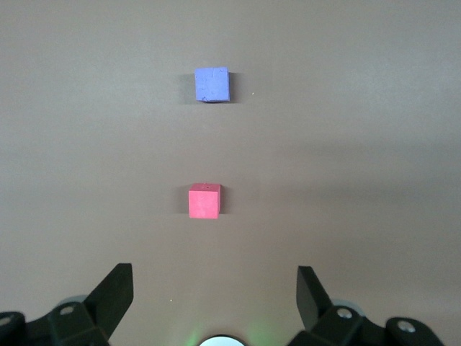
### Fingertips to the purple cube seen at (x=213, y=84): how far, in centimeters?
42.7 centimeters

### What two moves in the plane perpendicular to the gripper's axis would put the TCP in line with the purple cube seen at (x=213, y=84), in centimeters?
2.6 centimeters left and 20.1 centimeters up

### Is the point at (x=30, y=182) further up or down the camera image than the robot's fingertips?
up

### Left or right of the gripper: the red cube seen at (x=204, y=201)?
left

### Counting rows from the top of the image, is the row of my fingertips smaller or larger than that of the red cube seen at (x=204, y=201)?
larger

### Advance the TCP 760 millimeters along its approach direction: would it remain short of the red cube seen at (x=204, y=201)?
no

